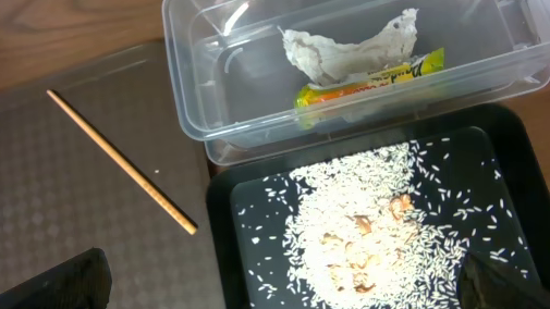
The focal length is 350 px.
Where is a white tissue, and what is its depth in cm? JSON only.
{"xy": [327, 60], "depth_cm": 33.0}
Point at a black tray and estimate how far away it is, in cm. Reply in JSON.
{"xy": [489, 123], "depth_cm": 31.3}
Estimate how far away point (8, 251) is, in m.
0.38
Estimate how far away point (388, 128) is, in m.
0.32
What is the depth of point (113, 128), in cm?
38.3
